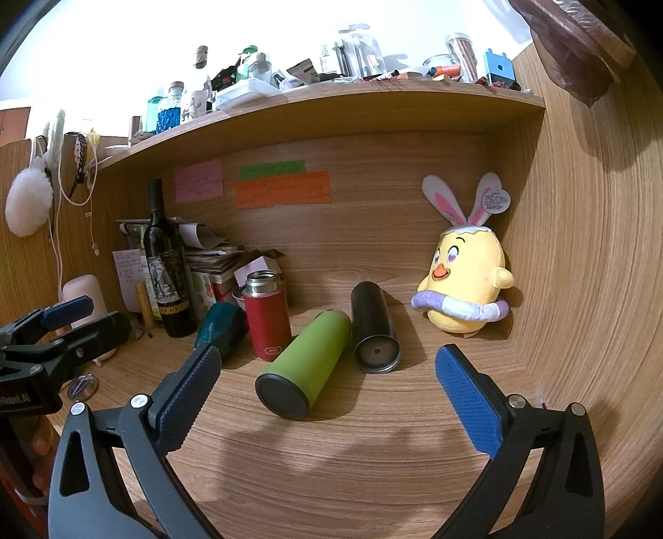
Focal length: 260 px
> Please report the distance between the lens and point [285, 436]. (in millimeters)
I'd estimate 232 mm.
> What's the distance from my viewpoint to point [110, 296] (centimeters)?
Around 42.0 cm.
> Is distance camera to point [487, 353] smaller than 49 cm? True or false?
True.
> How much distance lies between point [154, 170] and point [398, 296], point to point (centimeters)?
roughly 65.8 cm
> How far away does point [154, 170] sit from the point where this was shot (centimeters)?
Somewhere near 49.4 cm.
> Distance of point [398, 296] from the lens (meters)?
Looks like 0.524 m.
